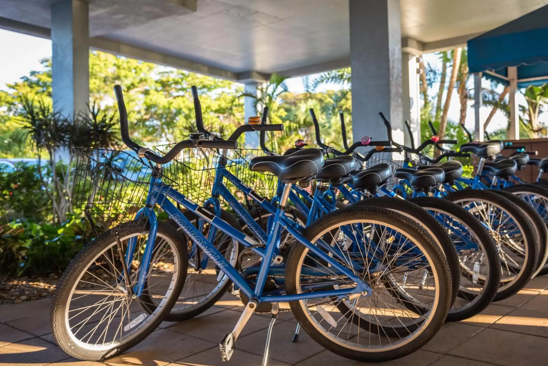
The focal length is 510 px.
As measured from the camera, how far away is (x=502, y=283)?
318 centimetres

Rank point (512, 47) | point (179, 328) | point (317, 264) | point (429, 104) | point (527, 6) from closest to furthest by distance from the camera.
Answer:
point (317, 264)
point (179, 328)
point (512, 47)
point (527, 6)
point (429, 104)

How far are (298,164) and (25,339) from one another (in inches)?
69.4

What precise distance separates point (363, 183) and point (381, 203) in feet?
1.28

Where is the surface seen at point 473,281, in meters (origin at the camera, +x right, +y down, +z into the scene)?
(1.15, 0.57, 2.92)

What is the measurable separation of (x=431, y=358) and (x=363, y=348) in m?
0.32

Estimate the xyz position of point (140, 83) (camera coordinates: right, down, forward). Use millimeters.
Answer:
(-5239, -3932, 20222)

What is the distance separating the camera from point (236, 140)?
2.45 meters

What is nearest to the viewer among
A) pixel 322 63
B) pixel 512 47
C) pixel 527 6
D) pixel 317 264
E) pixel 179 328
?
pixel 317 264

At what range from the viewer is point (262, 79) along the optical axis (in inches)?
618

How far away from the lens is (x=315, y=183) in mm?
2897

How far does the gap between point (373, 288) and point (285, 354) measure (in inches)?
21.1

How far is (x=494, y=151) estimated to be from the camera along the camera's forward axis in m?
3.76

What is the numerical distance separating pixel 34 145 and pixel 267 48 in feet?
24.7

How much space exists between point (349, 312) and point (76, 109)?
7321 mm

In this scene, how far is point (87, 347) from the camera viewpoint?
93.4 inches

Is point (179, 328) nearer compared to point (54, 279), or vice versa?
point (179, 328)

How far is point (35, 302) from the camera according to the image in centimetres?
352

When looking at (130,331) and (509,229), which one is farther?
(509,229)

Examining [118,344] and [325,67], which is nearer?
[118,344]

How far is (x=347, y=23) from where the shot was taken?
10.6 metres

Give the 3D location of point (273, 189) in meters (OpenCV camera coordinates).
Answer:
(0.00, 0.04, 3.16)

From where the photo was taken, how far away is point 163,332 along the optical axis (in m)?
2.81
